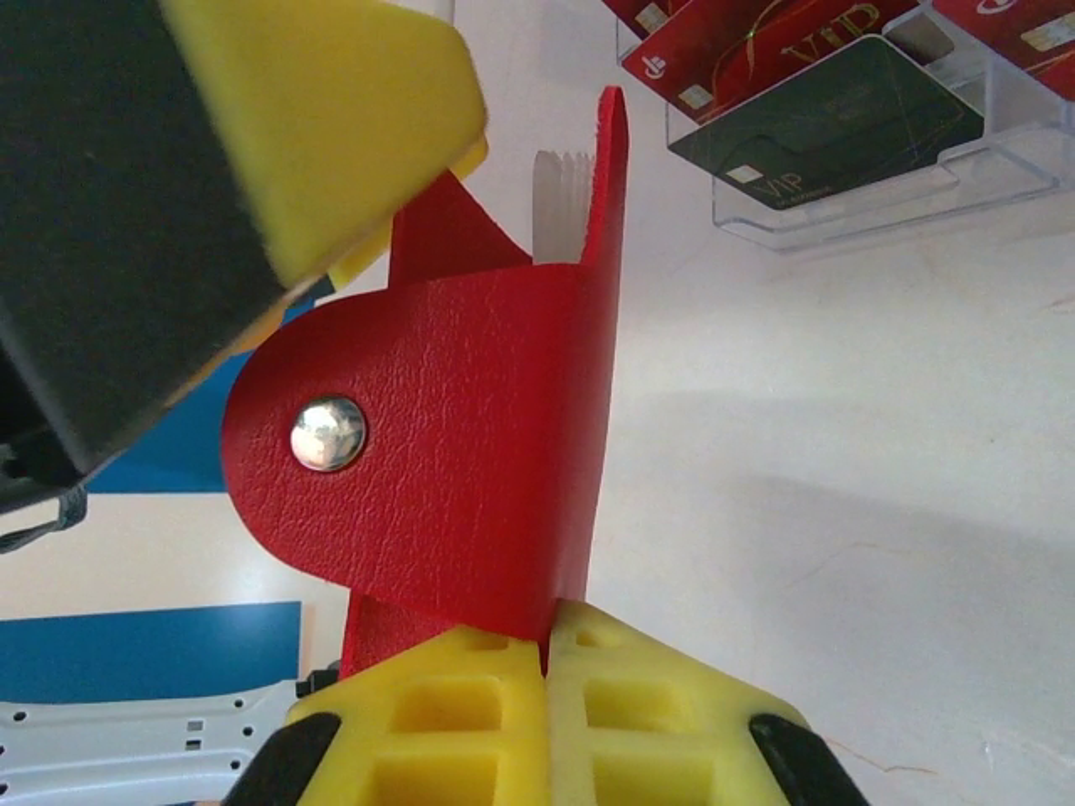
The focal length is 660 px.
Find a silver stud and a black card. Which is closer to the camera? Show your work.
Silver stud: pixel (330, 427), depth: about 8.2 cm
Black card: pixel (864, 118), depth: about 18.1 cm
Compare the depths: 8.2 < 18.1
Closer: silver stud
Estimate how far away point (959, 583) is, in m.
0.18
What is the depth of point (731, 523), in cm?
26.9
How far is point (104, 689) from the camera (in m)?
0.64
